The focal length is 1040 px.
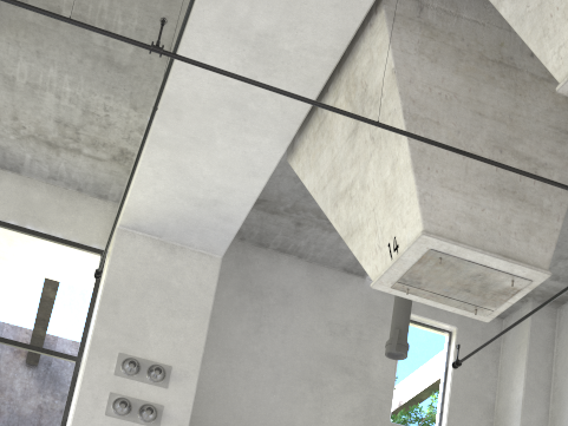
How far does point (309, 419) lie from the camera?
14054 mm

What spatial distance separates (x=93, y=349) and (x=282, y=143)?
11.7 ft

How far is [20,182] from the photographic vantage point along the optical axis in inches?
565

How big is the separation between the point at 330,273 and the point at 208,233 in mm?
2511

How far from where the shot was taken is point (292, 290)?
48.8 feet

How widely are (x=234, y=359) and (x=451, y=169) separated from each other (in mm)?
6015

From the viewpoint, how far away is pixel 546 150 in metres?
9.40

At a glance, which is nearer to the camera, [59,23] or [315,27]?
[315,27]

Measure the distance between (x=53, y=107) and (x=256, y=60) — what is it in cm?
359

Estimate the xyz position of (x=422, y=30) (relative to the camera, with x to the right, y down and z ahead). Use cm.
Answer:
(121, -155, 954)

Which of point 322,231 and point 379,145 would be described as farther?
point 322,231

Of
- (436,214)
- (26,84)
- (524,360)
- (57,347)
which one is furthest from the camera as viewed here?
(57,347)

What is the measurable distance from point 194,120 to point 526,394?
6.31 metres

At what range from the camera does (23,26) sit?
11751mm

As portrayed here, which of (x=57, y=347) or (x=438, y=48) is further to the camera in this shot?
(x=57, y=347)

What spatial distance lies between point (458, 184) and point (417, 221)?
0.52m

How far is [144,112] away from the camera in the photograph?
12.7m

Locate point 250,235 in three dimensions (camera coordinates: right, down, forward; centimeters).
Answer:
(-46, 32, 1480)

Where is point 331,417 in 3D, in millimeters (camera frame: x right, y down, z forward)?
(656, 2795, 14165)

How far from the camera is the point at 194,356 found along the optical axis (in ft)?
43.0

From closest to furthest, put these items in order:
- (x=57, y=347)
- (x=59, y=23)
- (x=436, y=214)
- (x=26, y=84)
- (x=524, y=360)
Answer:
(x=436, y=214) < (x=59, y=23) < (x=26, y=84) < (x=524, y=360) < (x=57, y=347)

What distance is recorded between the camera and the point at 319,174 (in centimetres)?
1089

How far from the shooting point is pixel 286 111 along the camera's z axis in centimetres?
1096
